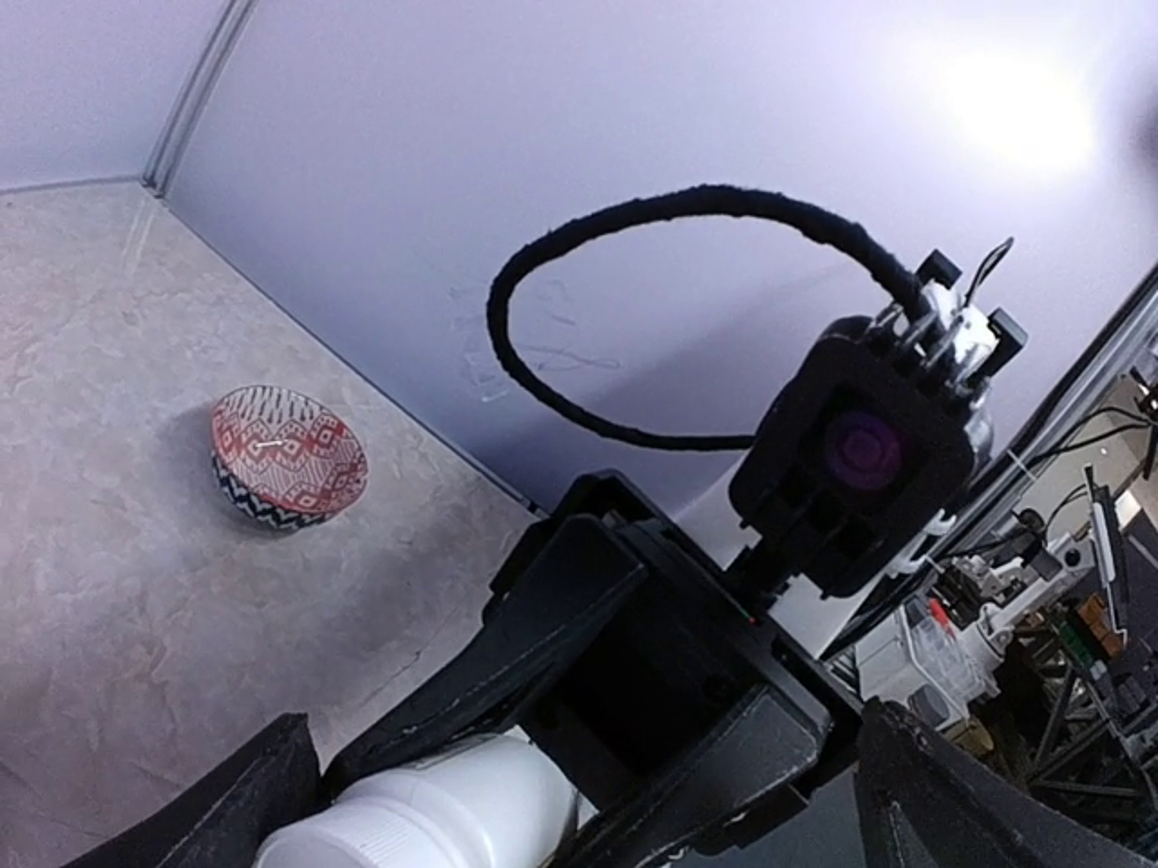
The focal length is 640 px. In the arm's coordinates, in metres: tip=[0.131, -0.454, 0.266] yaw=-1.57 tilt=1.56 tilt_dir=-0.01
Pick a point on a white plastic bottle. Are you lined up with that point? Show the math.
White plastic bottle: at (489, 803)
Spot straight below the gripper: (543, 785)
Offset right in the image ≈ -0.013 m
Offset up in the image ≈ -0.011 m
Image right, in the arm's axes = (cos(yaw), sin(yaw)) = (cos(-1.57), sin(-1.57)) = (0.001, -1.000)
Image up, in the arm's axes = (-sin(yaw), cos(yaw)) = (1.000, 0.001)
Move = offset right * image right + offset up * image up = -0.013 * (0.001, -1.000) + (-0.011) * (1.000, 0.001) = (-0.011, 0.013) m
New position = tip + move = (0.131, -0.454) + (-0.011, 0.013) = (0.120, -0.441) m
Length of the move = sqrt((-0.011)^2 + 0.013^2) = 0.017 m
Lined up (within 0.02 m)? 0.017 < 0.02, so yes
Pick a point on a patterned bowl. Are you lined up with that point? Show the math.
Patterned bowl: at (292, 469)
Spot straight below the gripper: (543, 785)
Offset right in the image ≈ -0.098 m
Offset up in the image ≈ 0.323 m
Image right, in the arm's axes = (cos(yaw), sin(yaw)) = (cos(-1.57), sin(-1.57)) = (0.001, -1.000)
Image up, in the arm's axes = (-sin(yaw), cos(yaw)) = (1.000, 0.001)
Move = offset right * image right + offset up * image up = -0.098 * (0.001, -1.000) + 0.323 * (1.000, 0.001) = (0.323, 0.098) m
New position = tip + move = (0.131, -0.454) + (0.323, 0.098) = (0.454, -0.356) m
Length of the move = sqrt(0.323^2 + 0.098^2) = 0.338 m
Lined up (within 0.02 m)? 0.338 >= 0.02, so no
